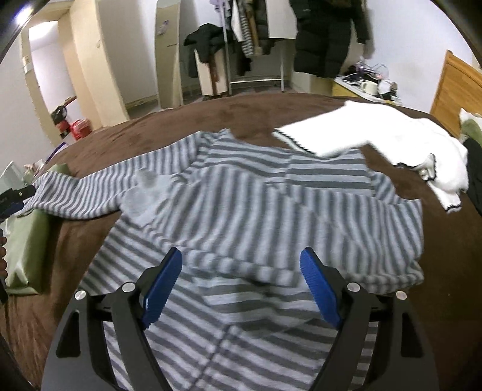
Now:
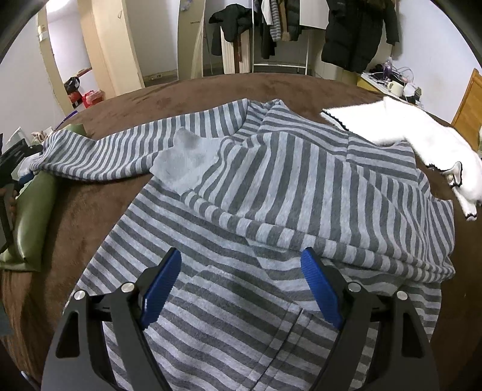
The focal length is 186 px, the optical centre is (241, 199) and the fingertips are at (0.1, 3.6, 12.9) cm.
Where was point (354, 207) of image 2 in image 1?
[277, 229]
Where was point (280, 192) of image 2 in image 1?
[210, 221]
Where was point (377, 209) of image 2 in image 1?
[303, 228]
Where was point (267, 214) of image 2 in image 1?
[198, 241]
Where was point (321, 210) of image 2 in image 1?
[243, 235]
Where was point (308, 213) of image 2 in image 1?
[230, 238]
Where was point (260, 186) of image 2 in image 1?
[195, 217]
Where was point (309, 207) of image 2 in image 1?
[232, 233]
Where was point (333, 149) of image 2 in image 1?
[272, 171]
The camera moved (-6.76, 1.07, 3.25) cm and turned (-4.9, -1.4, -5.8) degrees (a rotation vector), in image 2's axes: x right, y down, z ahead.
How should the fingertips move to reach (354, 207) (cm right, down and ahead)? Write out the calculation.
In image 1: (277, 229)
Lens distortion: too large to triangulate
Estimated depth ≈ 14.9 cm
Right of the camera ≈ 10.5 cm
Down from the camera ≈ 0.7 cm
Offset = (right, down, depth) − fingertips = (10.5, 0.7, 14.9) − (0.1, 3.6, 12.9) = (10.4, -2.9, 2.0) cm
If I closed now, would that point be between the fingertips? no
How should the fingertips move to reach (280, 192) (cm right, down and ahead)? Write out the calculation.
In image 1: (210, 221)
Lens distortion: small
With the camera's turn undone = (210, 221) rotated by (4.9, 1.4, 5.8) degrees = (214, 202)
Parallax in x = 214 − 280 = -66 px
Pixels from centre = 214 − 241 = -27 px
Depth = (focal length × move right − pixels from centre × move ahead) ÷ parallax = (186 × (-6.76) − (-27) × 3.25) ÷ (-66) = (-1257.36 − (-87.75)) ÷ (-66) = -1169.61 ÷ (-66) = 17.7 cm
Right of the camera = (x − centre x) × depth ÷ focal length = (280 − 241) × 17.7 ÷ 186 = 3.7 cm
Down from the camera = (y − centre y) × depth ÷ focal length = (192 − 199) × 17.7 ÷ 186 = -0.7 cm
Offset = (right, down, depth) − fingertips = (3.7, -0.7, 17.7) − (0.1, 3.6, 12.9) = (3.6, -4.3, 4.8) cm
If I closed now, would that point be between the fingertips? no
